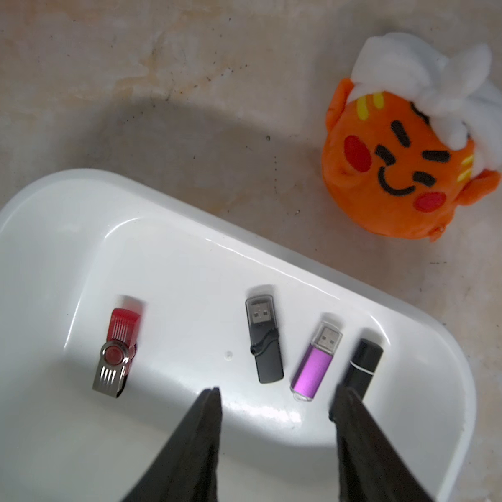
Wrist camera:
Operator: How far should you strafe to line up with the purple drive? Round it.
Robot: right: 3 centimetres
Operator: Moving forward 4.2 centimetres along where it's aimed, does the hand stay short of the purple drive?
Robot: yes
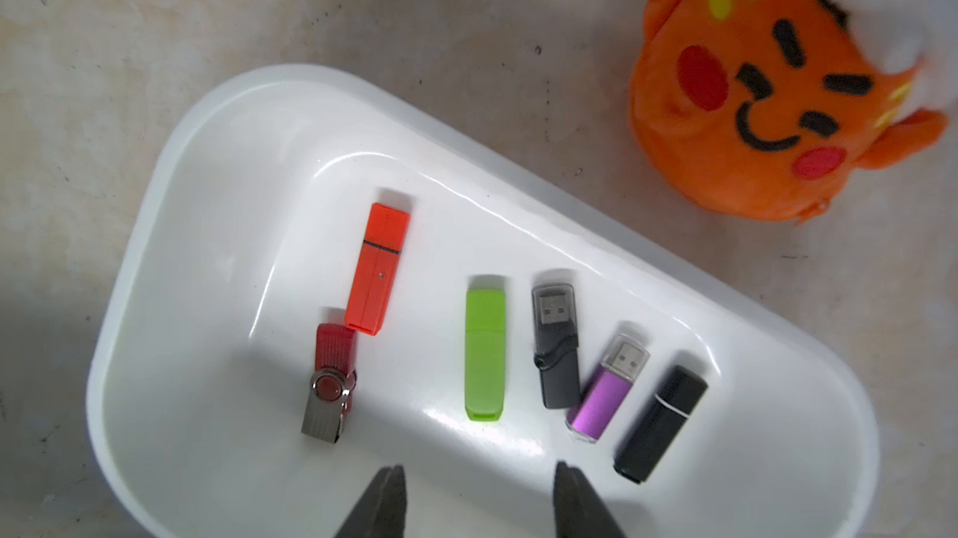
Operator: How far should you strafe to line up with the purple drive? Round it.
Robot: right: 7 centimetres
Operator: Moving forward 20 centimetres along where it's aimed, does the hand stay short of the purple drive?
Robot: no
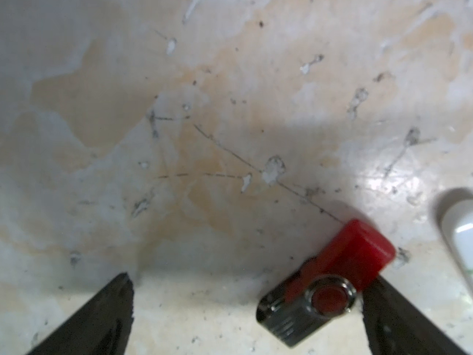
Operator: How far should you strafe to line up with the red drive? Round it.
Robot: right: 2 centimetres
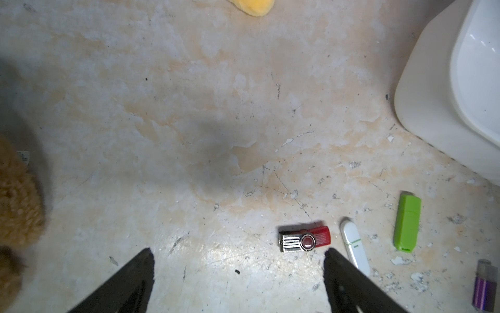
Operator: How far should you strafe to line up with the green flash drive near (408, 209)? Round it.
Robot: right: 18 centimetres
